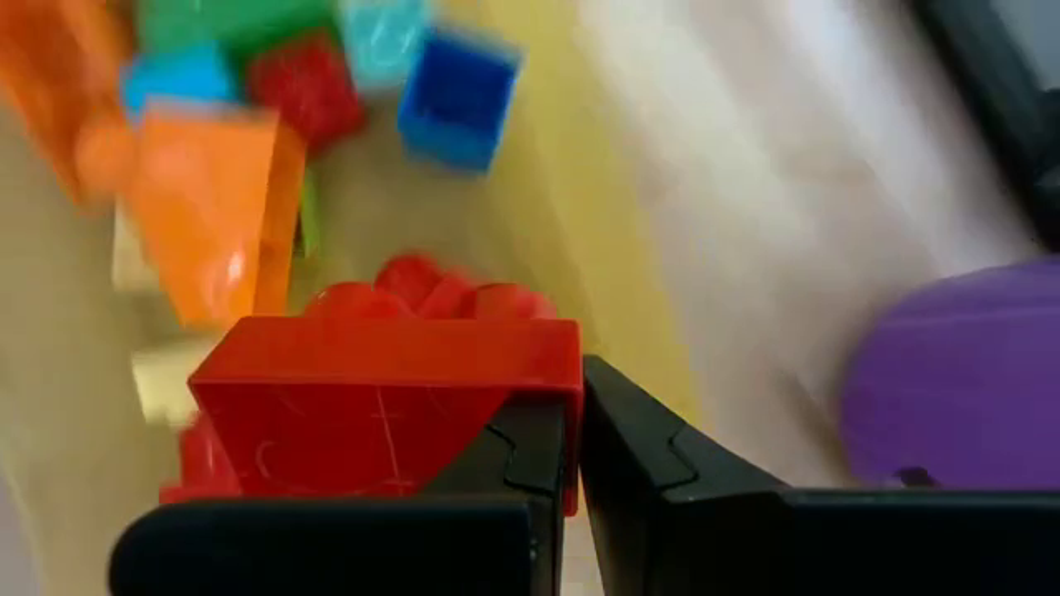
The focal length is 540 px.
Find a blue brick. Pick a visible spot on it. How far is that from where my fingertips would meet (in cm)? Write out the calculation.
Where the fingertips would meet: at (579, 389), depth ≈ 10.9 cm
Blue brick: at (189, 75), depth ≈ 17.8 cm
Ahead = object depth - fingertip depth = 17.8 - 10.9 = 6.9 cm
Right of the fingertips ≈ -12.3 cm
Down from the fingertips ≈ -9.3 cm
Distance = sqrt(ahead^2 + right^2 + down^2) = sqrt(6.9^2 + (-12.3)^2 + (-9.3)^2) = 16.9 cm
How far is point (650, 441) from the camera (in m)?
0.072
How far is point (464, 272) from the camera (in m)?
0.222
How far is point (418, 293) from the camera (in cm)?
18.5
